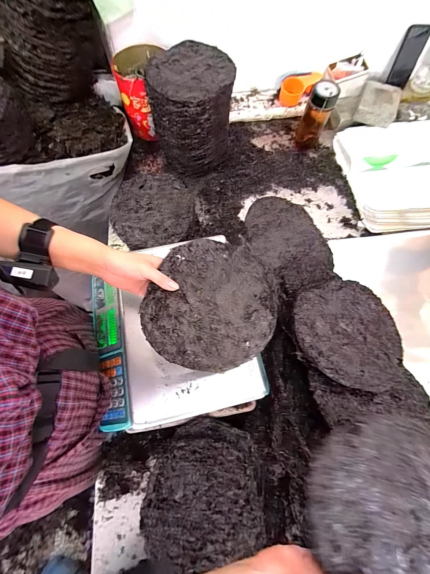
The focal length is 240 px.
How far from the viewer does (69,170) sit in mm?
620

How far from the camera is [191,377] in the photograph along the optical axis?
428mm

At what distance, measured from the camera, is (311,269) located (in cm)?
55.6

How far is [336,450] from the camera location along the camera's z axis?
0.300 metres

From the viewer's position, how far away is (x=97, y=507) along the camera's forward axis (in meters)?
0.512

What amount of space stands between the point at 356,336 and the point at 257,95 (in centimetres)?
88.9

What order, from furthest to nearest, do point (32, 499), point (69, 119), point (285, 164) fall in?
point (285, 164) → point (69, 119) → point (32, 499)

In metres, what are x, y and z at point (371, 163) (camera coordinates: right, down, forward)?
(0.500, -0.396, 0.765)

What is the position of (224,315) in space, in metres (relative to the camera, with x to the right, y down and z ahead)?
(0.014, 0.040, 0.352)

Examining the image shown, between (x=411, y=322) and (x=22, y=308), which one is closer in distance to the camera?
(x=22, y=308)

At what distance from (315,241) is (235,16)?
1.757 ft

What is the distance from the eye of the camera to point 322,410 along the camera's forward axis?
0.380m

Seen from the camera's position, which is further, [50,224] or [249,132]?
[249,132]

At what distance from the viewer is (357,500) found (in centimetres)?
27.7

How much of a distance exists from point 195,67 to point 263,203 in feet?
1.189

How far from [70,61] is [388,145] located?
952 millimetres

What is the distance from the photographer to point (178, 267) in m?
0.392

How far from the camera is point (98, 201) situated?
69.9 cm

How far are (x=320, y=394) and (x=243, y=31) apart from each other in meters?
0.828

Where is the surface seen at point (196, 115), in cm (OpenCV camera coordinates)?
(-4.3, -39.8, 55.8)

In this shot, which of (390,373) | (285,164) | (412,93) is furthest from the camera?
(412,93)

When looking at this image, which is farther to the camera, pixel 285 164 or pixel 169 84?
pixel 285 164

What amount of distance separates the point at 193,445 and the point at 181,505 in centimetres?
9.2
